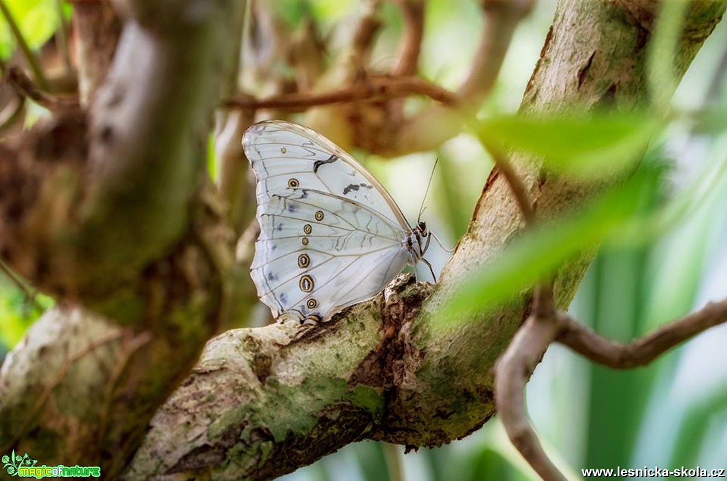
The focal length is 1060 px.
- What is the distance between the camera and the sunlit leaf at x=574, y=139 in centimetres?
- Approximately 27.1 cm.
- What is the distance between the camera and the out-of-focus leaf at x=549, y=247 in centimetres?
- Approximately 27.4 cm.
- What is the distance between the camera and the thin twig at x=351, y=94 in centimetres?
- Approximately 40.0 cm.
